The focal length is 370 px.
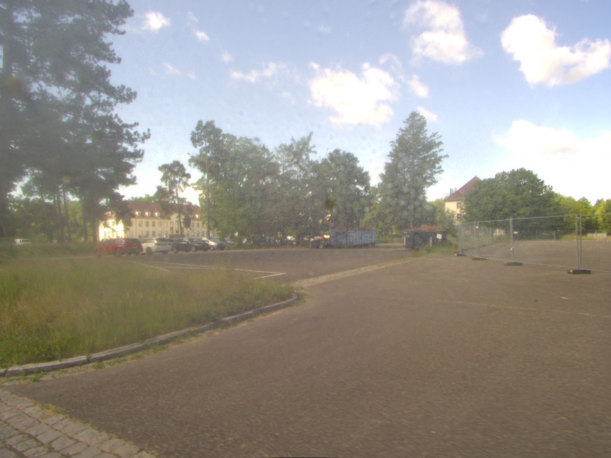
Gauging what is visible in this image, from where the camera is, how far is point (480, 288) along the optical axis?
33.7ft

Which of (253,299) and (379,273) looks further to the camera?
(379,273)

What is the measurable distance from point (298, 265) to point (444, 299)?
32.4 ft

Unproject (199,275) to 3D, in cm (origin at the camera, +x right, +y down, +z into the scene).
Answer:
(-281, 119, 990)

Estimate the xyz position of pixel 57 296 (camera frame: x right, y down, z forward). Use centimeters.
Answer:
(-496, 130, 738)

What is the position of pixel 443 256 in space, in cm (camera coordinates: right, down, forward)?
(879, 169, 2408)

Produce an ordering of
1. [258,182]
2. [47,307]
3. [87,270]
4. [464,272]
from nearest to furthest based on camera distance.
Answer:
[47,307] → [87,270] → [464,272] → [258,182]

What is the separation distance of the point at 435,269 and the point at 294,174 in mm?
20460

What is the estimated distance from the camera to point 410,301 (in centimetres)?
838

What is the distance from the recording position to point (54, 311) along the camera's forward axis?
20.9 feet

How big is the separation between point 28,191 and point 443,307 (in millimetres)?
92108

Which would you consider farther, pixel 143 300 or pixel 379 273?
pixel 379 273

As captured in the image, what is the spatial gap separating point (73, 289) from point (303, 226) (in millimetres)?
28307

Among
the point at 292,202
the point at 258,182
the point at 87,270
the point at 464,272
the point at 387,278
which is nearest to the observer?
the point at 87,270

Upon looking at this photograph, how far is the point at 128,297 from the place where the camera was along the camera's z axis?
6772mm

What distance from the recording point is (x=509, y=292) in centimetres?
948

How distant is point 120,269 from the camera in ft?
26.6

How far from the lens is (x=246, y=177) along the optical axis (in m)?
37.9

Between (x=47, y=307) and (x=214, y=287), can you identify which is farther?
(x=214, y=287)

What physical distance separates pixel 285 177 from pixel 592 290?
29.6 meters

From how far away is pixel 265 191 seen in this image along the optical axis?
3726 centimetres

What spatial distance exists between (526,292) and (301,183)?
2566cm

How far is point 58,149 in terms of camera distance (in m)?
23.8
